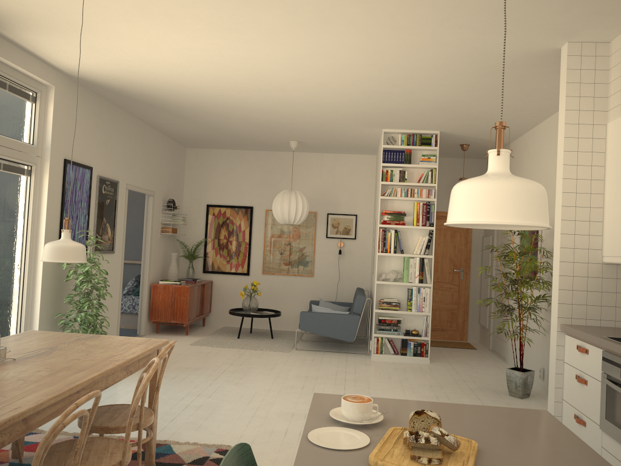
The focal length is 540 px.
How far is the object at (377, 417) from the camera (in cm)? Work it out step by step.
Opposite edges: (362, 421), (387, 412)
Physical size ≈ 7.9 cm
Apparent size = √((387 − 362)² + (421 − 412)²) = 27 px
Distance from the camera = focal length × physical size / apparent size = 540 × 7.9 / 27 = 158.0 cm
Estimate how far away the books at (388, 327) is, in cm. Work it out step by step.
Opposite edges: (376, 327), (401, 328)
Physical size ≈ 31.3 cm
Apparent size = √((401 − 376)² + (328 − 327)²) = 25 px
Distance from the camera = focal length × physical size / apparent size = 540 × 31.3 / 25 = 676.1 cm
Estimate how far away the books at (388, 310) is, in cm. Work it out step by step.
Opposite edges: (379, 310), (399, 308)
Physical size ≈ 25.3 cm
Apparent size = √((399 − 379)² + (310 − 308)²) = 20 px
Distance from the camera = focal length × physical size / apparent size = 540 × 25.3 / 20 = 683.1 cm
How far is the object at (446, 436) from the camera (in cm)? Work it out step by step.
Opposite edges: (429, 428), (459, 447)
Physical size ≈ 8.8 cm
Apparent size = √((459 − 429)² + (447 − 428)²) = 36 px
Distance from the camera = focal length × physical size / apparent size = 540 × 8.8 / 36 = 132.0 cm
